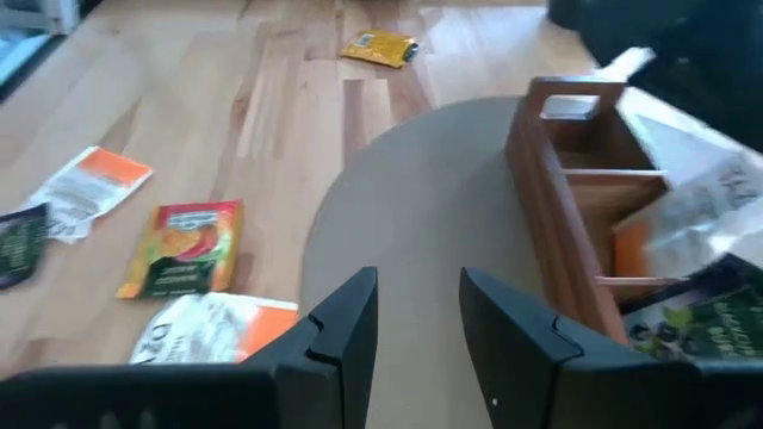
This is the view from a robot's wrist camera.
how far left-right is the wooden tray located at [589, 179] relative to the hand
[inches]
4.5 in right

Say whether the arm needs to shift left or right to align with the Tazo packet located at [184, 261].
left

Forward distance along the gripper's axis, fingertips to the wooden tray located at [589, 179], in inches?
5.4 in

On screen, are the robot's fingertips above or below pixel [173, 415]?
above

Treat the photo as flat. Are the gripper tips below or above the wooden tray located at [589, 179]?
below

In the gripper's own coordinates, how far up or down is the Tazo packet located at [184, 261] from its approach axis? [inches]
2.3 in down

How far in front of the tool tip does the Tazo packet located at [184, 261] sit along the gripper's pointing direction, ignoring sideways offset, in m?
0.125 m

